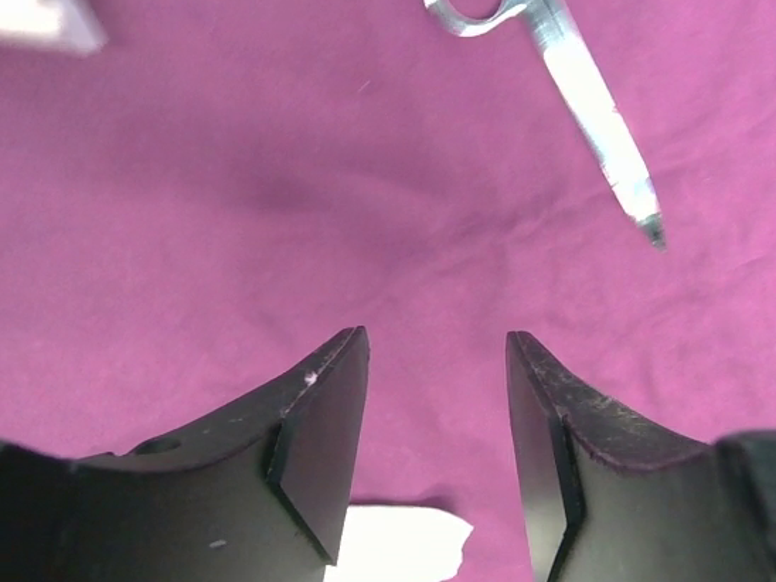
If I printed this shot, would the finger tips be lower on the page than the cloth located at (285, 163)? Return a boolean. True
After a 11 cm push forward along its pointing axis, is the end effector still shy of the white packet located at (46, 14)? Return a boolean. False
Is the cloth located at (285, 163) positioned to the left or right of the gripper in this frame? left
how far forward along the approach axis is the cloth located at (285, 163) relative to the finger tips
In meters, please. 0.054
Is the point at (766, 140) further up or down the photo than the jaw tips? Up
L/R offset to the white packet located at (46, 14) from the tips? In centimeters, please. left 9.3
